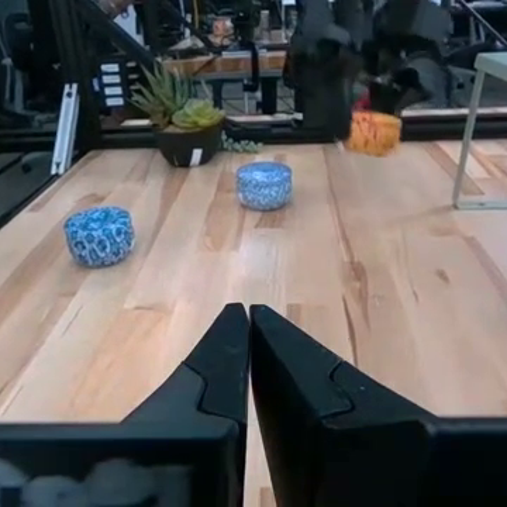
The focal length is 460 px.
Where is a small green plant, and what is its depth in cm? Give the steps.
Position in the image: (196, 117)
Opposite edges: (173, 114), (224, 114)
Apparent span = 224 - 173 = 51 px
Actual span: about 7.1 cm
Depth = focal length * actual span / apparent span = 460 * 7.1 / 51 = 64.0 cm
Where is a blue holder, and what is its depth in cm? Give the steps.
Position in the image: (99, 231)
Opposite edges: (67, 245), (133, 228)
Apparent span = sqrt((133 - 67)^2 + (245 - 228)^2) = 68 px
Actual span: about 6.1 cm
Depth = focal length * actual span / apparent span = 460 * 6.1 / 68 = 41.3 cm
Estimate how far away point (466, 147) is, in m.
0.452
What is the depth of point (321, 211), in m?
0.496
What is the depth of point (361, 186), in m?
0.551
